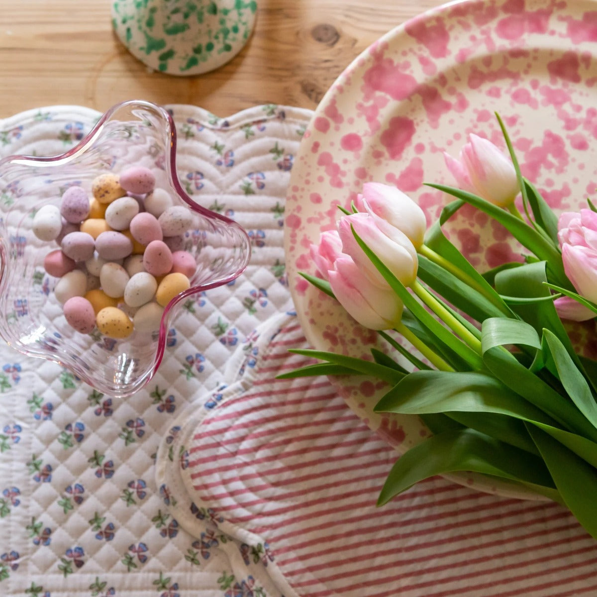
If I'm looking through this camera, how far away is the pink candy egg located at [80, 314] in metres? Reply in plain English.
From where the picture was taken, the pink candy egg located at [80, 314] is about 0.522 m away.
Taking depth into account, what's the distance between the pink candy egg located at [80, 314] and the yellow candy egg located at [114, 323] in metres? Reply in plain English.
The direct distance between the pink candy egg located at [80, 314] and the yellow candy egg located at [114, 323] works out to 0.020 m.
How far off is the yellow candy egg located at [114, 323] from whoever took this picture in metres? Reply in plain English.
The yellow candy egg located at [114, 323] appears at a camera distance of 0.523 m.
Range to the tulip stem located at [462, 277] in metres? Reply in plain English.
The tulip stem located at [462, 277] is at a depth of 0.468 m.
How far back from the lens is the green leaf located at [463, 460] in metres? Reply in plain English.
The green leaf located at [463, 460] is at a depth of 0.460 m.
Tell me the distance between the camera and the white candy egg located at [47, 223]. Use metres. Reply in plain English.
The estimated depth of the white candy egg located at [47, 223] from the camera is 0.532 m.
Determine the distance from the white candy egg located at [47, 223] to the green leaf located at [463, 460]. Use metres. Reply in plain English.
The white candy egg located at [47, 223] and the green leaf located at [463, 460] are 0.278 m apart.
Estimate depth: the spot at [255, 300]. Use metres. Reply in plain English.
From the viewpoint of this photo, the spot at [255, 300] is 0.594 m away.
